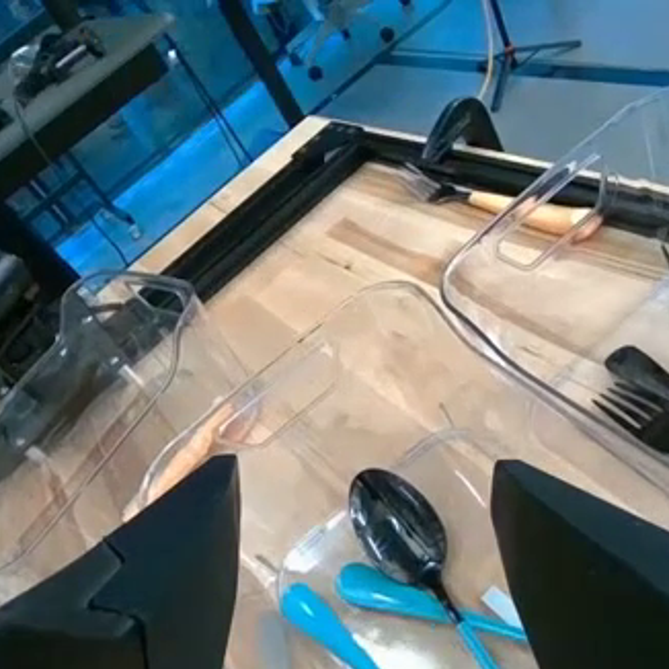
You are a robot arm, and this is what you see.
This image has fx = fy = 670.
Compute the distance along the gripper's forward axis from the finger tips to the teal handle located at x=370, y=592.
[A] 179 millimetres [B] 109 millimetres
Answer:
A
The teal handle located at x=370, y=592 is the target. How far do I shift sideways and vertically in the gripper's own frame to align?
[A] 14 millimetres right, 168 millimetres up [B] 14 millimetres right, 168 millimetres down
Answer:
B
